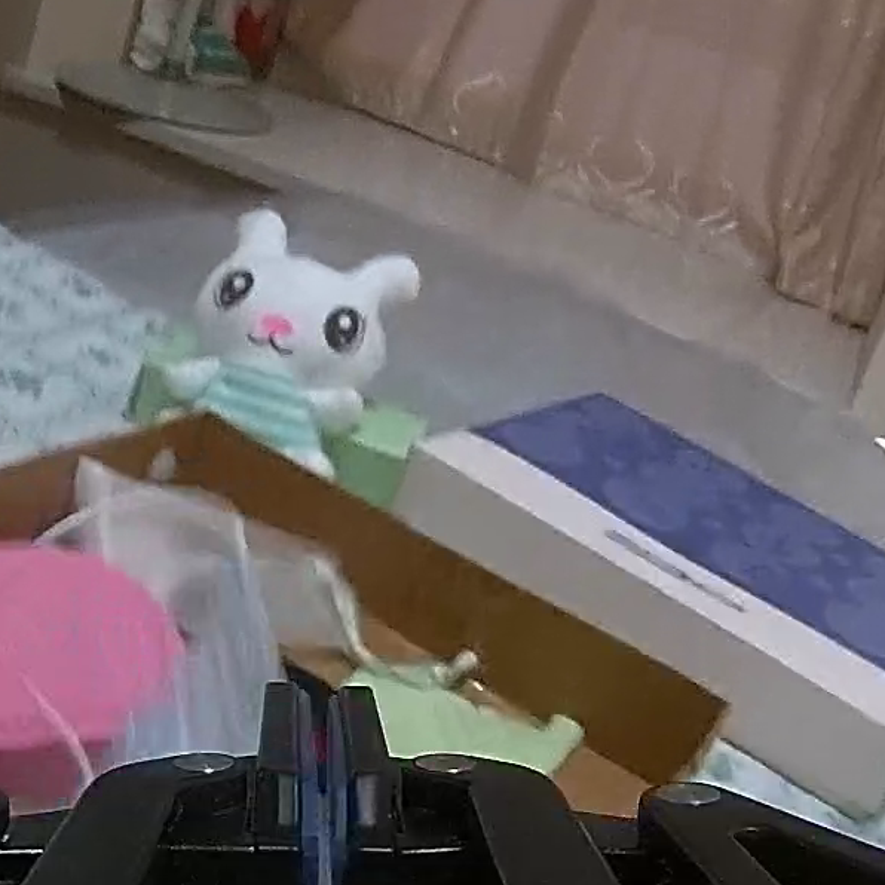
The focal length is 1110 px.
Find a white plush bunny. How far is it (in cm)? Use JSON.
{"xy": [287, 327], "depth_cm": 67.3}
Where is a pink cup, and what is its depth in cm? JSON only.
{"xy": [23, 655], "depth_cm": 30.5}
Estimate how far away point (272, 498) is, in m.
0.628
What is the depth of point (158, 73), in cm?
188.8
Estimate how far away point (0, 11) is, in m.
1.810
